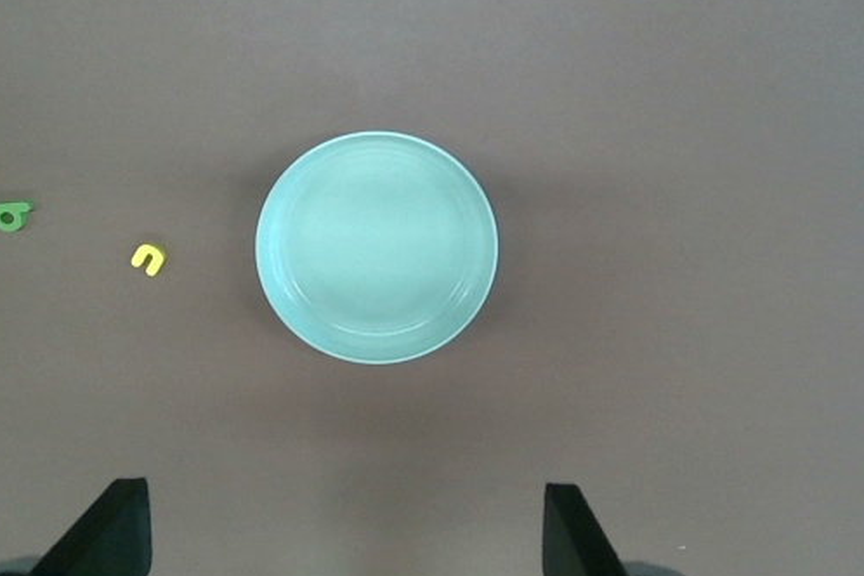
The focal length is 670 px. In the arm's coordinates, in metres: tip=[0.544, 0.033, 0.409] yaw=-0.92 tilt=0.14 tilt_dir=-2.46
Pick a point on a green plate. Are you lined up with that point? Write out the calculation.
Green plate: pixel (377, 247)
Spot straight below the gripper: (377, 203)
Error right in the image ≈ -0.001 m
Error up in the image ≈ -0.037 m
Image right, in the arm's axes = (cos(yaw), sin(yaw)) = (cos(-0.92), sin(-0.92)) = (0.606, -0.796)
Image up, in the arm's axes = (-sin(yaw), cos(yaw)) = (0.796, 0.606)
Move = error right * image right + error up * image up = -0.001 * (0.606, -0.796) + (-0.037) * (0.796, 0.606) = (-0.030, -0.022) m
Target = tip + move = (0.544, 0.033) + (-0.030, -0.022) = (0.514, 0.011) m
Distance to move = sqrt((-0.030)^2 + (-0.022)^2) = 0.037 m
Lined up (within 0.02 m)? 0.037 >= 0.02, so no
